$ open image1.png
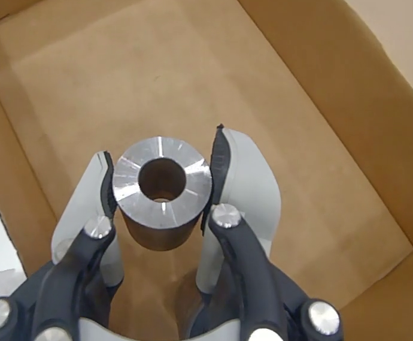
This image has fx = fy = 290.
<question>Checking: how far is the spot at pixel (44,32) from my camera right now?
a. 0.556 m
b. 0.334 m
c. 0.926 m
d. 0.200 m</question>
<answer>d</answer>
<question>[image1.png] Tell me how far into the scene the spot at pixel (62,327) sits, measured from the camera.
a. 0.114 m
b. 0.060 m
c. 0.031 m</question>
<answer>b</answer>
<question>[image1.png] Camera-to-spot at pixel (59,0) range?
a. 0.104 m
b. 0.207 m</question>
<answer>b</answer>
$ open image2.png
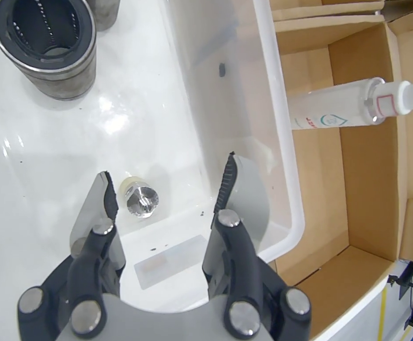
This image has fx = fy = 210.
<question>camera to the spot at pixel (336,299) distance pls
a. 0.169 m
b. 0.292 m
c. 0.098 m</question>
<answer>b</answer>
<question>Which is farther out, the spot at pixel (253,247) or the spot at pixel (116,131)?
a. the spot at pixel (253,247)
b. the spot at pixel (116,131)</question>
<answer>b</answer>
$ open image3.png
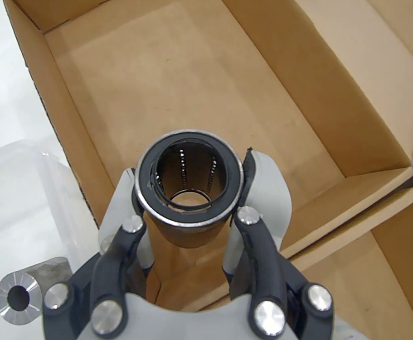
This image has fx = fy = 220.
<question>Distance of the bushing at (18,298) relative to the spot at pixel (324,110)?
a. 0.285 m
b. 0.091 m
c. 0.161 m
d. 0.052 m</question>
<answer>a</answer>
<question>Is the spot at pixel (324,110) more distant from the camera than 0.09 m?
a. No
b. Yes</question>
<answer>b</answer>
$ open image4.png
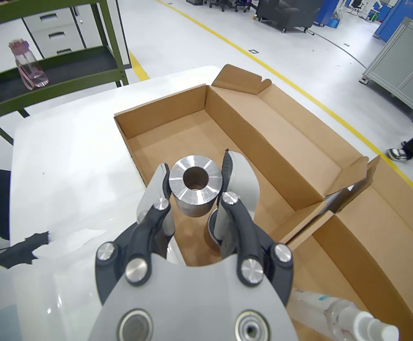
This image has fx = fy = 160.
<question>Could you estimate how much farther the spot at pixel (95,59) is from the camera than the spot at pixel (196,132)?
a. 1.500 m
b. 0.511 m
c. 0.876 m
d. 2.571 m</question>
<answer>b</answer>
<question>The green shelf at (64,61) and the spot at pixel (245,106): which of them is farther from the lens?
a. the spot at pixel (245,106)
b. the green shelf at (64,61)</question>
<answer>b</answer>
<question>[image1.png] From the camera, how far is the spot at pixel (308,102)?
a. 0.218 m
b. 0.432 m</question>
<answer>a</answer>
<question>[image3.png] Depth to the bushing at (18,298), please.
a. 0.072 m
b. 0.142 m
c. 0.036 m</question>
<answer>b</answer>
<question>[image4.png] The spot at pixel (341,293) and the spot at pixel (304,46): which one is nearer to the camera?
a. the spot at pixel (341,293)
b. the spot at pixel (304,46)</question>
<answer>a</answer>
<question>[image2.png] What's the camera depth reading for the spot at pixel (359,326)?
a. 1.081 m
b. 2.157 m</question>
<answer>b</answer>
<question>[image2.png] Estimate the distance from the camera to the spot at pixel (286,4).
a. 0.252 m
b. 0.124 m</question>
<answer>a</answer>
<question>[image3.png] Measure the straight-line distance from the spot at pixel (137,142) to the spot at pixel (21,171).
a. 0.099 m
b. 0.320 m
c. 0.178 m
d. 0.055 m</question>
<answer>a</answer>
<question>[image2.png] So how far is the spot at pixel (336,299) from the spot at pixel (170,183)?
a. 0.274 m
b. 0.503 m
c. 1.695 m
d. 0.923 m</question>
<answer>a</answer>
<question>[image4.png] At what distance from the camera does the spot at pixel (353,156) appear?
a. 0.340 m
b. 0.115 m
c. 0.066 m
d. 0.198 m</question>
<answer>a</answer>
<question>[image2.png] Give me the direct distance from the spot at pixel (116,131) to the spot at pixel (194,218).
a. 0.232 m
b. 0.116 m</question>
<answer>b</answer>
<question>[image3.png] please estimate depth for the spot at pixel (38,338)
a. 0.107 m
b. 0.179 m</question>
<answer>b</answer>
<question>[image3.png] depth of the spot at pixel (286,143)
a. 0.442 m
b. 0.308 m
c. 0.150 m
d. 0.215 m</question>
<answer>d</answer>
